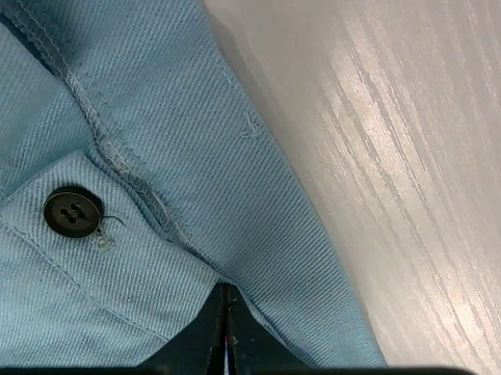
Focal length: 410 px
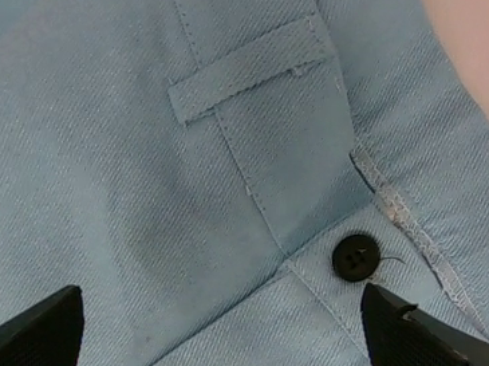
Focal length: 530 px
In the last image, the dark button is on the right.
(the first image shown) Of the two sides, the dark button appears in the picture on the left.
